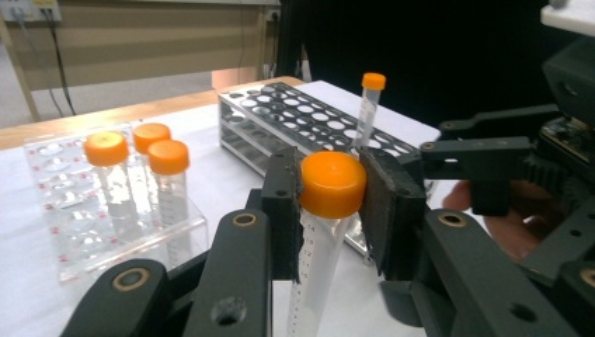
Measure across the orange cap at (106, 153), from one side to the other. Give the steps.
Physical size ~ 1.8 cm
Opposite edges: (103, 133), (109, 165)
Apparent size = sqrt((109 - 103)**2 + (165 - 133)**2) = 33 px
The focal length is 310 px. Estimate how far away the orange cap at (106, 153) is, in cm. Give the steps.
Distance = focal length * physical size / apparent size = 310 * 1.8 / 33 = 16.9 cm
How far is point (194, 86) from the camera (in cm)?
230.4
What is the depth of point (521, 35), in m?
0.861
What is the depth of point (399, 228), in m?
0.074
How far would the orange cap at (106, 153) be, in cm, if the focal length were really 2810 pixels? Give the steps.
Distance = focal length * physical size / apparent size = 2810 * 1.8 / 33 = 153.3 cm
